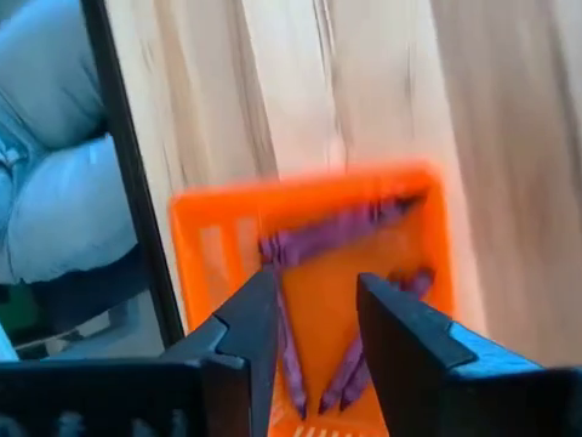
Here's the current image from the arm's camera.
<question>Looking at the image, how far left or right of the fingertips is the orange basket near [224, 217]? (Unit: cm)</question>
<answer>4.1 cm to the left</answer>
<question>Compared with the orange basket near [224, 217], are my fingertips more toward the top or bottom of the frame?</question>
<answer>bottom</answer>
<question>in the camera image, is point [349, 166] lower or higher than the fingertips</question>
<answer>higher</answer>
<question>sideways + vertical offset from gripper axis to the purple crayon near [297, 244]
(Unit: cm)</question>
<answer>0.7 cm to the left, 2.5 cm down</answer>
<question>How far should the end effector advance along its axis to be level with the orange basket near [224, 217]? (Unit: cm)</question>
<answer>7.3 cm</answer>
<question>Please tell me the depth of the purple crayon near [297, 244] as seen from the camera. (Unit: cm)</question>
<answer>19.6 cm</answer>
